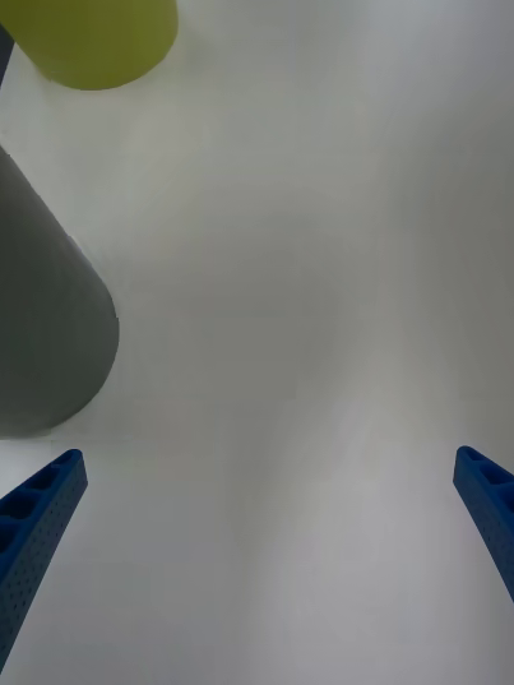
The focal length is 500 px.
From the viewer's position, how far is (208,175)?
457 millimetres

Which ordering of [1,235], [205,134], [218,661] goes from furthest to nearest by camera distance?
[205,134] > [218,661] > [1,235]

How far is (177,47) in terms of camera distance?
0.498 m

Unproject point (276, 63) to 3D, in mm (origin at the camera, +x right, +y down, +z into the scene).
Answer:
(19, -277, 483)

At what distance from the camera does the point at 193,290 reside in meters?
0.429

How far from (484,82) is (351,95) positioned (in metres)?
0.127

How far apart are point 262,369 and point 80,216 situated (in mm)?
220

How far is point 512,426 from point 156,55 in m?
0.471

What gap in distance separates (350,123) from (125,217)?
22.6cm

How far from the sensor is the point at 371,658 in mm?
352

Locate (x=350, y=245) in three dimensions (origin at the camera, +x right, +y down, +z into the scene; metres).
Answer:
(0.081, -0.084, 0.428)

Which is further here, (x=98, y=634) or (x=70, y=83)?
(x=70, y=83)

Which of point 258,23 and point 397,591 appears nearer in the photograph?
point 397,591

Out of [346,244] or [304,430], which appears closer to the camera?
[304,430]

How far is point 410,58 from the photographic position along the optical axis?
0.472 metres

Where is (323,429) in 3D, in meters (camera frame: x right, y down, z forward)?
(0.052, 0.067, 0.391)

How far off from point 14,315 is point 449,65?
1.486 ft

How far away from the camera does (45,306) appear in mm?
285

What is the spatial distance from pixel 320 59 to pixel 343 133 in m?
0.090

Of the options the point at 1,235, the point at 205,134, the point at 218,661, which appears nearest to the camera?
the point at 1,235

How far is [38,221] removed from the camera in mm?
273

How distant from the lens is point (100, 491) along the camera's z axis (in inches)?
15.52

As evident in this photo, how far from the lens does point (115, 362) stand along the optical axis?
0.419m
